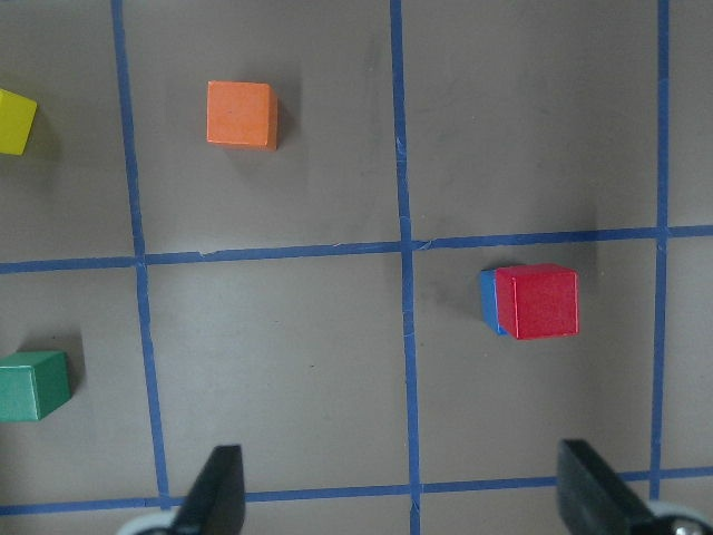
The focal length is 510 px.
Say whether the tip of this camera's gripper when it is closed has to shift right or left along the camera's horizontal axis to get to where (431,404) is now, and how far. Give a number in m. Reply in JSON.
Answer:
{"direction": "right", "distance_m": 0.055}

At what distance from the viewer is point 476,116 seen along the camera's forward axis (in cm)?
46.4

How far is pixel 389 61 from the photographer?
0.457 metres

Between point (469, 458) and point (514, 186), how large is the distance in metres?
0.265

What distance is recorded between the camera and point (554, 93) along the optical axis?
1.516 feet

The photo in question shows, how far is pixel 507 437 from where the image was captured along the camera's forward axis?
1.643 feet

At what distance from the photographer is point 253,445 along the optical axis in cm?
49.9

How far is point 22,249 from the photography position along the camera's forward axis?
47.4 cm

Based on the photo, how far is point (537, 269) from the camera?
41.2 cm

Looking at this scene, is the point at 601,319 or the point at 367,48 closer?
the point at 367,48

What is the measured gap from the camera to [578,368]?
493 mm

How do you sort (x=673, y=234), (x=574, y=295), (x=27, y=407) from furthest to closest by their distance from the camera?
1. (x=673, y=234)
2. (x=27, y=407)
3. (x=574, y=295)

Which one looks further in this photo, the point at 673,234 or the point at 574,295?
the point at 673,234

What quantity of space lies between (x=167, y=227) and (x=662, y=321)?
47.2 cm

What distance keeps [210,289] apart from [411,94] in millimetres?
256

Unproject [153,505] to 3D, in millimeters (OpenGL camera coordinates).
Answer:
(-207, -238, -505)

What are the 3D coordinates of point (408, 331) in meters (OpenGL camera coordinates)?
(0.043, -0.064, -0.487)

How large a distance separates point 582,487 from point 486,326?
36.3 cm

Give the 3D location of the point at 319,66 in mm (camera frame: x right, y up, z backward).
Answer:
(-39, 175, -457)

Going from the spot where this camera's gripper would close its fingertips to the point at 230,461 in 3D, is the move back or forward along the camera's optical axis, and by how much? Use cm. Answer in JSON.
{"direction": "back", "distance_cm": 2.6}

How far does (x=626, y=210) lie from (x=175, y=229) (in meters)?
0.416

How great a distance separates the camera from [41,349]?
0.486 m

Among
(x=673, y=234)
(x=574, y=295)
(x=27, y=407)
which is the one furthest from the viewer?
(x=673, y=234)

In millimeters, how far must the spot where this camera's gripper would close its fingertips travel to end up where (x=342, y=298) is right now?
325

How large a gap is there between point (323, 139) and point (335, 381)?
0.226 meters

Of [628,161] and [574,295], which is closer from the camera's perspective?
[574,295]

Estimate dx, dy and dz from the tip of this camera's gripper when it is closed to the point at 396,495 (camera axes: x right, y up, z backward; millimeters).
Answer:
(22, -168, -347)
